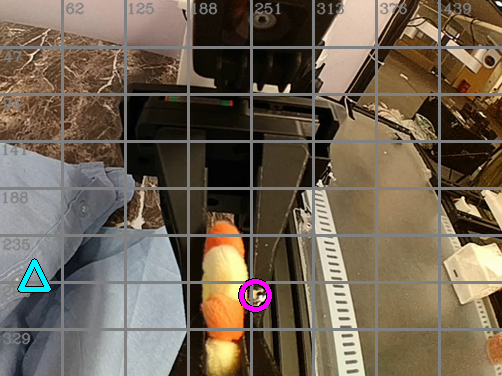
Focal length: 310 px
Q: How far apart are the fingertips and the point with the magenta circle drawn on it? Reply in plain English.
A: Distance is 0.019 m.
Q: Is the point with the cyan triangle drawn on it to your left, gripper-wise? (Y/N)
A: Y
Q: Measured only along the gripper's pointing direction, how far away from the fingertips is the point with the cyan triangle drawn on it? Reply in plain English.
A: Approx. 0.059 m.
